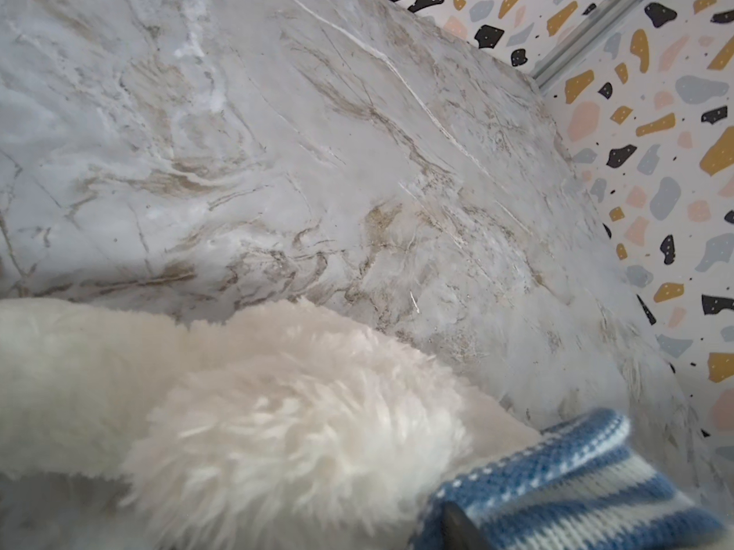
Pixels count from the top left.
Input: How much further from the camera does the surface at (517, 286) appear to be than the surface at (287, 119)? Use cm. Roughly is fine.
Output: Subtracting the depth of the surface at (287, 119) from that of the surface at (517, 286) gives 12cm.
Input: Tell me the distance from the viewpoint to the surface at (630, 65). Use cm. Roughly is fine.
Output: From the viewpoint of this photo, the surface at (630, 65) is 74cm away.
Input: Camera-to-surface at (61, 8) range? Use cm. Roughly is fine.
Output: The z-distance from the camera to the surface at (61, 8) is 24cm.
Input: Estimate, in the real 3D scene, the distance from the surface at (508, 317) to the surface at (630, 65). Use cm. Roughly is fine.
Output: Measured in 3D, the distance from the surface at (508, 317) to the surface at (630, 65) is 57cm.
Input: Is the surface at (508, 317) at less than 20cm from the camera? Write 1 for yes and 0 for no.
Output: 0
